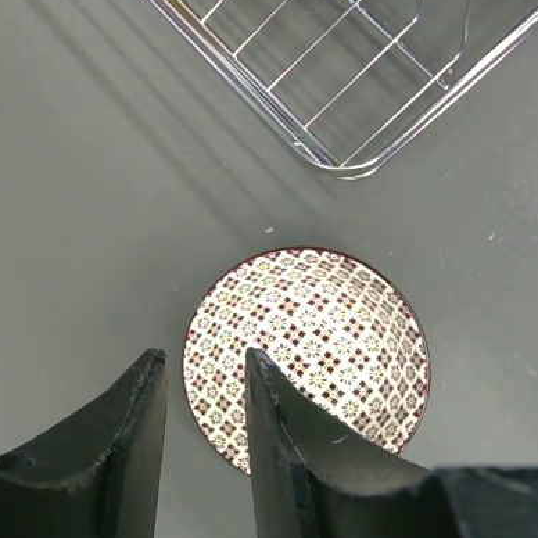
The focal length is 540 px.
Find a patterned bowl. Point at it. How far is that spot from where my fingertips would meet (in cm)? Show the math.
Where the fingertips would meet: at (203, 361), depth ≈ 14.9 cm
Patterned bowl: at (333, 322), depth ≈ 24.8 cm
Ahead = object depth - fingertip depth = 24.8 - 14.9 = 9.9 cm
Right of the fingertips ≈ 6.0 cm
Down from the fingertips ≈ -0.5 cm
Straight-line distance = √(ahead² + right² + down²) = √(9.9² + 6.0² + (-0.5)²) = 11.6 cm
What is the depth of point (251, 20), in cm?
32.5
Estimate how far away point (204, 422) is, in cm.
27.2
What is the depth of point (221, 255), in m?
0.33
